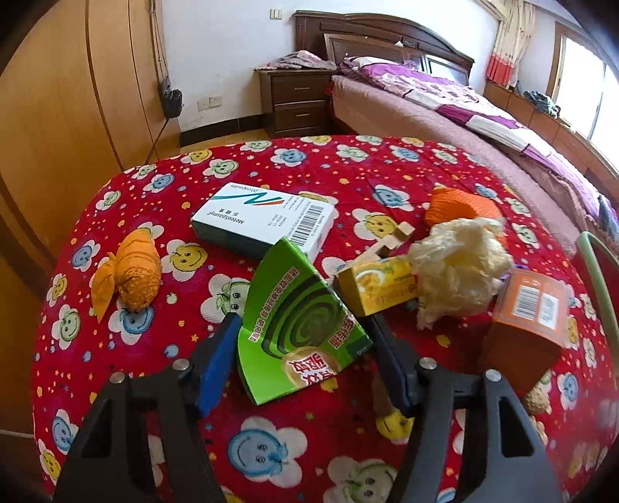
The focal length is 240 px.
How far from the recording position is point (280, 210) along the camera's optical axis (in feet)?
0.50

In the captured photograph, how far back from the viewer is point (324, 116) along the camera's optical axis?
142.0cm

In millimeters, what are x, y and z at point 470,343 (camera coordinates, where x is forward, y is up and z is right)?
(114, -54, 101)

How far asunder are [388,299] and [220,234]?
0.11 meters

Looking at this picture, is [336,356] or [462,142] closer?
[336,356]

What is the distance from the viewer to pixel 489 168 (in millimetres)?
575

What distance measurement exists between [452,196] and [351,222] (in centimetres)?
8.2

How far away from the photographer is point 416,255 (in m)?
0.10

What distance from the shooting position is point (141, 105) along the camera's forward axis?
0.62 m

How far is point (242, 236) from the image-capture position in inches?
5.55

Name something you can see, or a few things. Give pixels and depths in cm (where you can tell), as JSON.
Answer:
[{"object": "nightstand", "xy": [298, 101], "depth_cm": 129.2}, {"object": "yellow box", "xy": [379, 286], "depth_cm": 12.0}, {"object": "red smiley-face tablecloth", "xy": [348, 181], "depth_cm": 21.4}, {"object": "crumpled cream wad", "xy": [457, 271], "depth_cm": 10.0}, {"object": "orange box", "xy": [526, 313]}, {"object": "white medicine box", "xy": [263, 220], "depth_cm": 14.7}]

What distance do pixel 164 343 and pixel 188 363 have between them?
58 millimetres

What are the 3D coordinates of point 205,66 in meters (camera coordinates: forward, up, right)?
(1.124, 1.291, -0.691)

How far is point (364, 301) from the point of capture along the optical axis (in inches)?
4.55

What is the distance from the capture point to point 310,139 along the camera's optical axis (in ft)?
0.88

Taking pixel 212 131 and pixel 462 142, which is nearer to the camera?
pixel 462 142

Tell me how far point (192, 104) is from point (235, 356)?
71.84 inches
